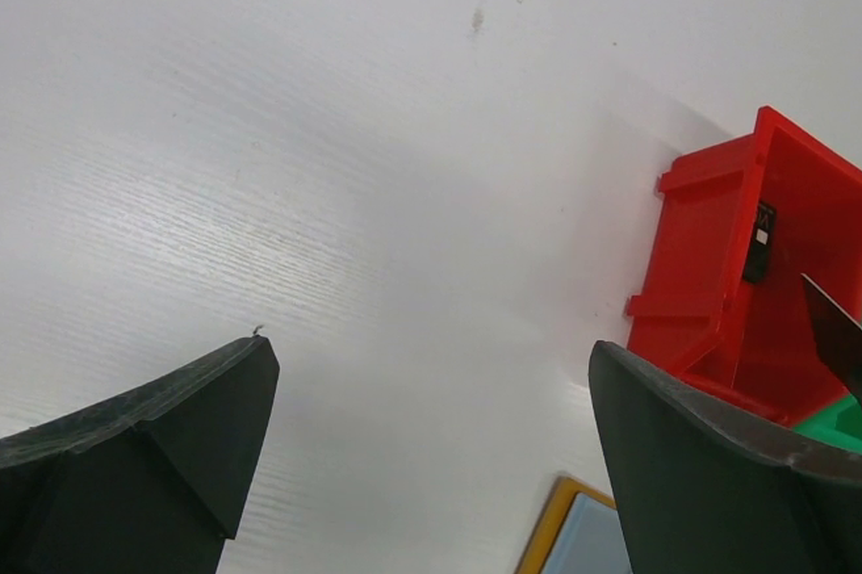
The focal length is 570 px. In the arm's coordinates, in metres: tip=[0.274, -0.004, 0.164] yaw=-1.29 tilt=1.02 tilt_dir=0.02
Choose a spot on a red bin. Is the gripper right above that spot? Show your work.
Red bin: pixel (720, 331)
Going straight down, the gripper lands at: (321, 339)
Offset right in the picture: about 0.197 m
Offset up in the picture: about 0.006 m
Picture right, in the arm's axes = (cos(yaw), sin(yaw)) = (cos(-1.29), sin(-1.29)) = (0.277, -0.961)
Picture up, in the arm's axes = (-sin(yaw), cos(yaw)) = (0.961, 0.277)
Move = offset right * picture right + offset up * picture up = 0.197 * (0.277, -0.961) + 0.006 * (0.961, 0.277) = (0.060, -0.188) m
Target = tip + move = (0.274, -0.004) + (0.060, -0.188) = (0.334, -0.192) m
Length of the move = sqrt(0.060^2 + (-0.188)^2) = 0.197 m
Lined up (within 0.02 m)? 0.197 >= 0.02, so no
